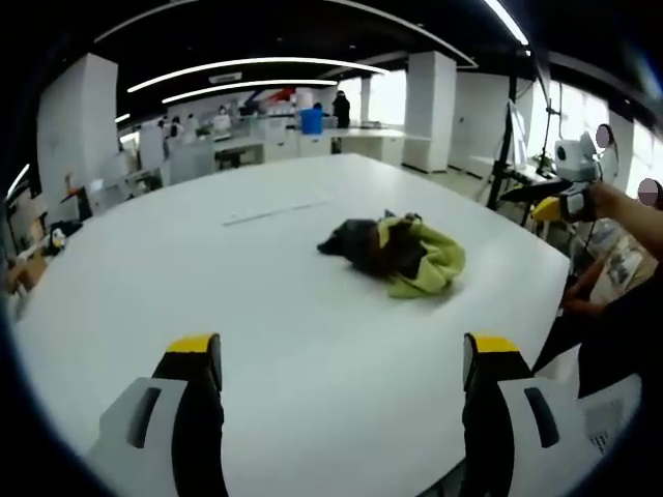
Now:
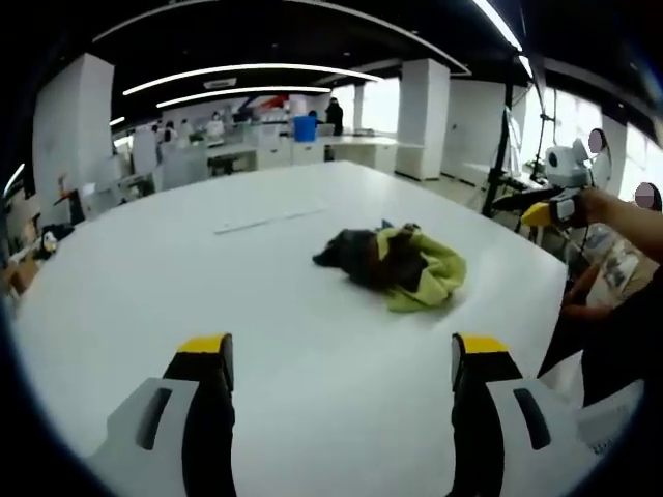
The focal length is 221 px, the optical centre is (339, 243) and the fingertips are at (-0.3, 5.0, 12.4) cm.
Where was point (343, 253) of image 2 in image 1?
[346, 242]
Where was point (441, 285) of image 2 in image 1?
[440, 272]
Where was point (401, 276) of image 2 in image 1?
[401, 264]
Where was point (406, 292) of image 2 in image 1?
[406, 279]
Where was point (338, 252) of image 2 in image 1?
[342, 241]
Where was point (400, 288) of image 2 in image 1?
[400, 275]
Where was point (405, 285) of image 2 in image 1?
[405, 272]
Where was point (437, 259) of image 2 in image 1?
[436, 247]
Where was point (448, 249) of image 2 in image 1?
[447, 238]
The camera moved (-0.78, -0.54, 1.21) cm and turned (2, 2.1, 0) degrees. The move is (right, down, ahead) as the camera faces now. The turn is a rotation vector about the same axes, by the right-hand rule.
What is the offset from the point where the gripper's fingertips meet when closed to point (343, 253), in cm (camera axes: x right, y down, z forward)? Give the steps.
Match in image 1: (346, 242)
Lens distortion: small
Without the rotation = (346, 242) rotated by (-2, -2.1, 0) degrees = (338, 250)
Parallax in x = 338 - 343 = -5 px, too small to triangulate
Estimated depth ≈ 34.4 cm
Right of the camera = (x - centre x) · depth / focal length = (343 - 339) · 34.4 / 221 = 0.6 cm
Down from the camera = (y - centre y) · depth / focal length = (253 - 243) · 34.4 / 221 = 1.6 cm
From the fingertips = (right, down, depth) - fingertips = (0.6, 1.6, 34.4) - (-0.3, 5.0, 12.4) = (0.9, -3.4, 22.0) cm
Is that point where the fingertips would close? no
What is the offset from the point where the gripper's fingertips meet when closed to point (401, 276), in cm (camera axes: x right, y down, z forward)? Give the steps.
Match in image 1: (401, 264)
Lens distortion: small
Without the rotation = (401, 264) rotated by (-2, -2.1, 0) degrees = (393, 272)
Parallax in x = 393 - 401 = -8 px, too small to triangulate
Estimated depth ≈ 28.3 cm
Right of the camera ≈ 8.2 cm
Down from the camera ≈ 4.4 cm
From the fingertips = (right, down, depth) - fingertips = (8.2, 4.4, 28.3) - (-0.3, 5.0, 12.4) = (8.5, -0.6, 15.9) cm
Is that point where the fingertips would close? no
